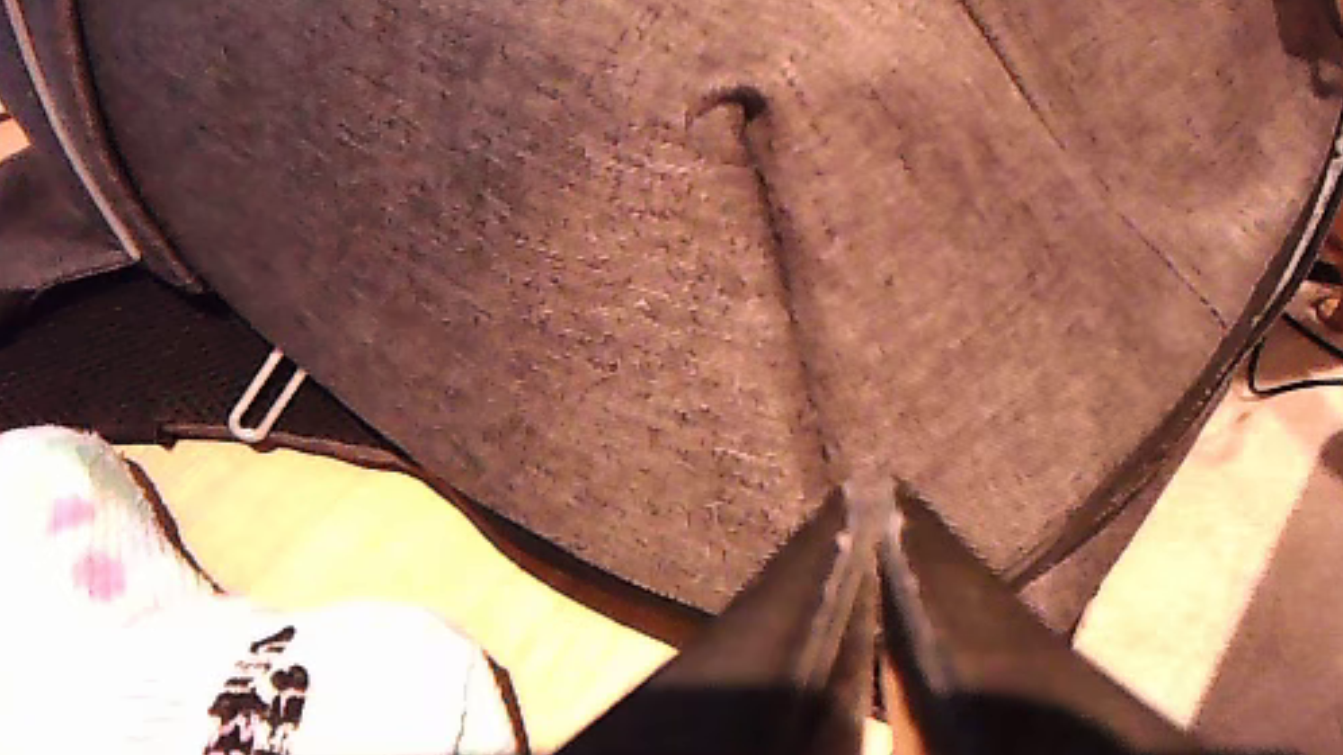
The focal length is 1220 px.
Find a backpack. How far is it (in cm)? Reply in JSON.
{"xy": [492, 79], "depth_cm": 24.8}
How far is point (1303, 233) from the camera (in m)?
0.323
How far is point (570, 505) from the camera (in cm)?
28.1
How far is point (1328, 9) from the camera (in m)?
0.342
